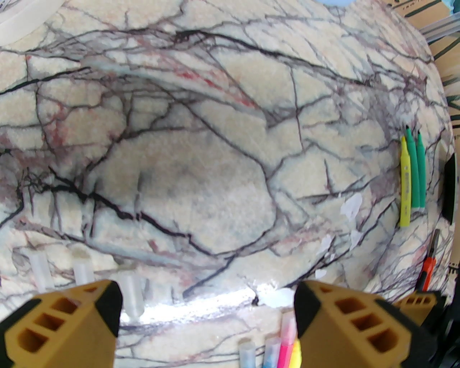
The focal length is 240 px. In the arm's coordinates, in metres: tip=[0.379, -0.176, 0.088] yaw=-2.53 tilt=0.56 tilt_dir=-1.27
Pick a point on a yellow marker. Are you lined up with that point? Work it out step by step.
Yellow marker: at (404, 220)
Spot straight below the gripper: (175, 246)
Offset right in the image ≈ 0.287 m
Offset up in the image ≈ -0.002 m
Image right, in the arm's axes = (cos(yaw), sin(yaw)) = (cos(-2.53), sin(-2.53)) = (-0.819, -0.574)
Image up, in the arm's axes = (-sin(yaw), cos(yaw)) = (0.574, -0.819)
Move = offset right × image right + offset up × image up = 0.287 × (-0.819, -0.574) + (-0.002) × (0.574, -0.819) = (-0.236, -0.163) m
Goal = tip + move = (0.379, -0.176) + (-0.236, -0.163) = (0.143, -0.339) m
Length of the move = √((-0.236)² + (-0.163)²) = 0.287 m
Lined up (within 0.02 m)? 0.287 ≥ 0.02, so no
